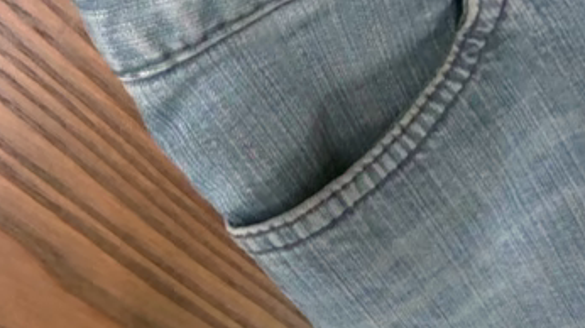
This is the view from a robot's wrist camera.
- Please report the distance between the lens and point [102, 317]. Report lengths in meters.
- ~0.19 meters
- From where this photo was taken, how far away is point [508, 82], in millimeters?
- ~153 millimeters
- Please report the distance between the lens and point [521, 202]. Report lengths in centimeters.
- ~17 centimeters
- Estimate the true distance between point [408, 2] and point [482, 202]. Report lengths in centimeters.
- ~6 centimeters
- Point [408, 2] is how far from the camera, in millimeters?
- ~143 millimeters
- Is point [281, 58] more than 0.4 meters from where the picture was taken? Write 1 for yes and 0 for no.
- 0
